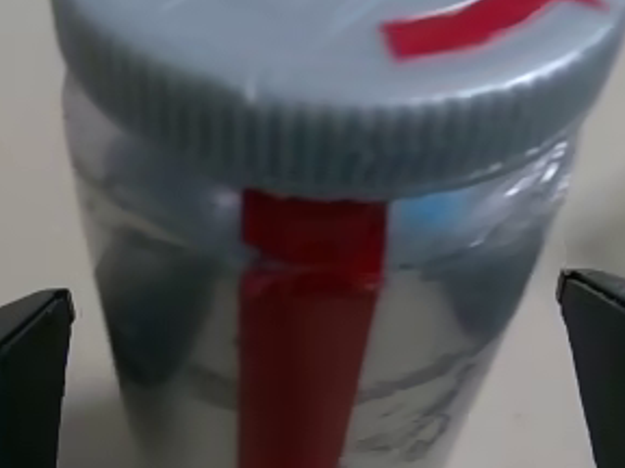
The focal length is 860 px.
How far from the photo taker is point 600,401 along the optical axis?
112 mm

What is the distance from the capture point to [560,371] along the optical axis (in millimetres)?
187

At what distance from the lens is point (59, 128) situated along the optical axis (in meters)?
0.217

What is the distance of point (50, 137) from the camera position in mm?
215
